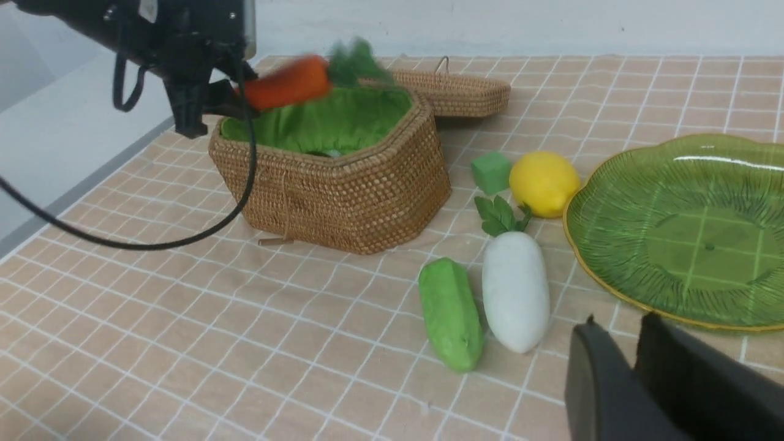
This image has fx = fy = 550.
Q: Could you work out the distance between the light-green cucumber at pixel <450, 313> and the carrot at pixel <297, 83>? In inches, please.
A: Straight line: 10.4in.
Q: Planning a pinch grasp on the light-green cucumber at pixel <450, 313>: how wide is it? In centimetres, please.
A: Just about 4.7cm.
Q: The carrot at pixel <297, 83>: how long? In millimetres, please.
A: 85mm or so.
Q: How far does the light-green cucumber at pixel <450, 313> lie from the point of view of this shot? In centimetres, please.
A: Estimated at 48.0cm.
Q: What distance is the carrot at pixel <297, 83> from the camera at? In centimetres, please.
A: Roughly 54.1cm.
